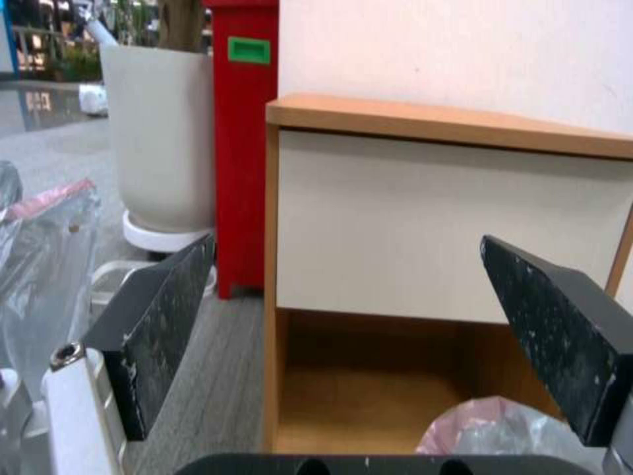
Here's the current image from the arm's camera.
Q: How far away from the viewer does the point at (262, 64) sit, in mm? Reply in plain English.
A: The range from the camera to the point at (262, 64) is 755 millimetres.
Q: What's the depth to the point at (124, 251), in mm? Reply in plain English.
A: From the viewpoint of this photo, the point at (124, 251) is 1075 millimetres away.
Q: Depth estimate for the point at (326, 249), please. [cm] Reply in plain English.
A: Measured from the camera, the point at (326, 249) is 33.4 centimetres away.
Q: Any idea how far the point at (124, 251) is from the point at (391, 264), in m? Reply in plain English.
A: The distance from the point at (124, 251) to the point at (391, 264) is 1.032 metres.
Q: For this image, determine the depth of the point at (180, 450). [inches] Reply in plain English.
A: The distance between the lens and the point at (180, 450) is 21.4 inches.
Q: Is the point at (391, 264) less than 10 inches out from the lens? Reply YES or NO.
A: NO
